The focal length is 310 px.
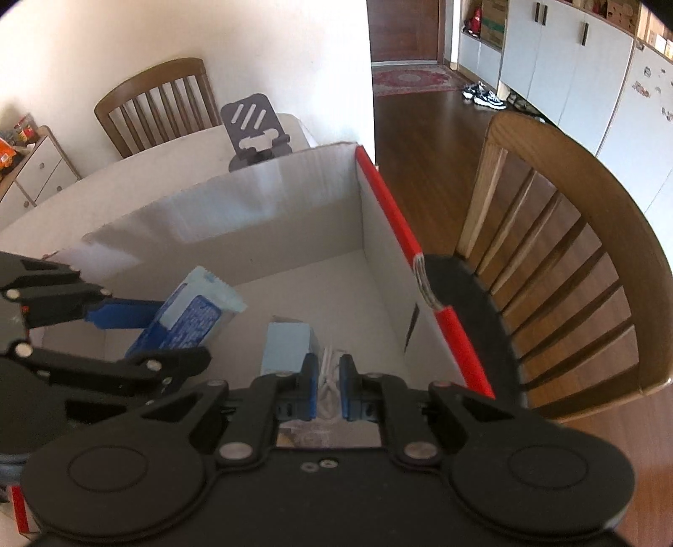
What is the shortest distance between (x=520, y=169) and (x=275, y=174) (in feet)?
5.680

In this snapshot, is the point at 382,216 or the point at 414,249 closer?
the point at 414,249

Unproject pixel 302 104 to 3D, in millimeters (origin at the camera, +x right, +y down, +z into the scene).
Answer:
(-107, -695, 1040)

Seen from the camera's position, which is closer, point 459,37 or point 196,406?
point 196,406

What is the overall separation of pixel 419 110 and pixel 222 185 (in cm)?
203.5

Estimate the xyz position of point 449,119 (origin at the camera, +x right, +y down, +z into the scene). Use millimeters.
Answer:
(757, -1078, 1698)

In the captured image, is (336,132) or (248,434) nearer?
(248,434)

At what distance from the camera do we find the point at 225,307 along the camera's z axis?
0.583 ft

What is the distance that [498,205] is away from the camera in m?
1.283

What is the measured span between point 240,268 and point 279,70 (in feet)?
3.271

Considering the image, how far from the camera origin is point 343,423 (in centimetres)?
20.3

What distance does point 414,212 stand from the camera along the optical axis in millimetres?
1317

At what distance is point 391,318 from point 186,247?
0.536 feet

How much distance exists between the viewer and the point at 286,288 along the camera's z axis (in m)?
0.264

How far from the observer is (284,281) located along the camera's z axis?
0.267 meters

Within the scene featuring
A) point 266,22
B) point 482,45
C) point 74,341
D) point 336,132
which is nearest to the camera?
point 74,341

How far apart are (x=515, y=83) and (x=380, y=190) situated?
89.29 inches

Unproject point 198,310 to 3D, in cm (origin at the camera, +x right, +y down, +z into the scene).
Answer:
(-7.9, 1.3, 17.6)

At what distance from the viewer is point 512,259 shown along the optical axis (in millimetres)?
500

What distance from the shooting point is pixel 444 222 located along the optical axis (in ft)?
4.174

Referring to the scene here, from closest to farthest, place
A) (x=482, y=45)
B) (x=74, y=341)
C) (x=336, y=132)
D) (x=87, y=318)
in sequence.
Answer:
(x=87, y=318) < (x=74, y=341) < (x=336, y=132) < (x=482, y=45)

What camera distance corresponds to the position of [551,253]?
0.408 meters

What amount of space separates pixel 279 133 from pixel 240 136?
43mm
